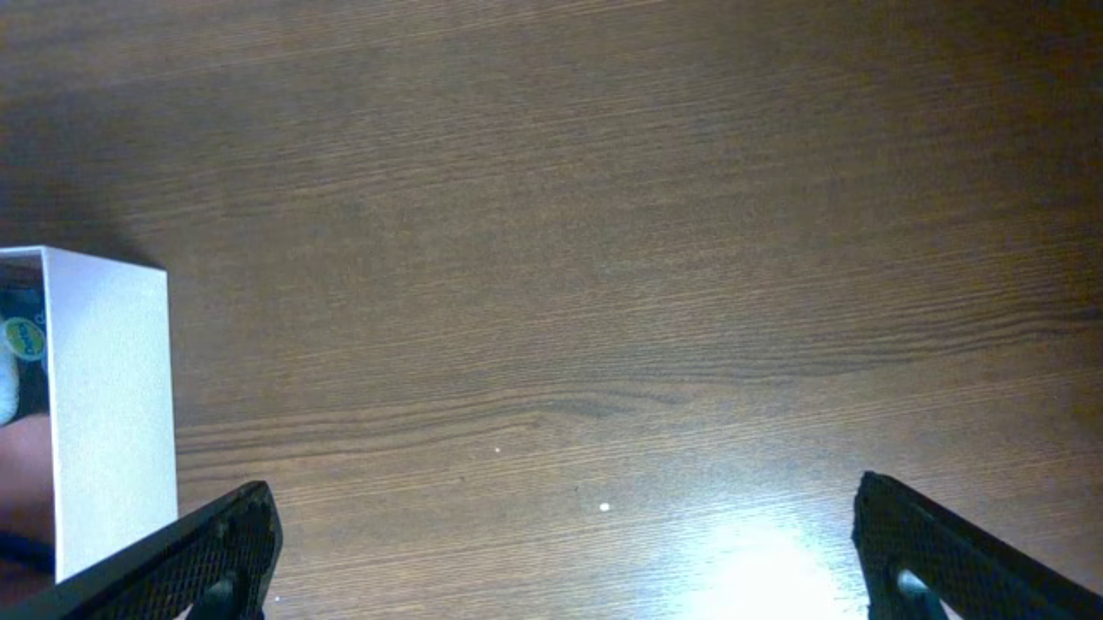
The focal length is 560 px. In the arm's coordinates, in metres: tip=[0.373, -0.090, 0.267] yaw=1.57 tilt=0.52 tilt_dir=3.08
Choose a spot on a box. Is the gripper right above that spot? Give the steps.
Box: pixel (109, 364)
Going straight down, the gripper lands at: (534, 398)
Error right in the picture ≈ -0.237 m
Error up in the picture ≈ 0.022 m
Picture right, in the arm's axes = (cos(yaw), sin(yaw)) = (cos(1.57), sin(1.57)) = (0.001, 1.000)
Picture up, in the arm's axes = (-sin(yaw), cos(yaw)) = (-1.000, 0.001)
Move = error right × picture right + error up × picture up = -0.237 × (0.001, 1.000) + 0.022 × (-1.000, 0.001) = (-0.022, -0.237) m
Target = tip + move = (0.373, -0.090) + (-0.022, -0.237) = (0.351, -0.327) m
Distance to move = √((-0.022)² + (-0.237)²) = 0.238 m
Lined up (within 0.02 m)? 0.238 ≥ 0.02, so no
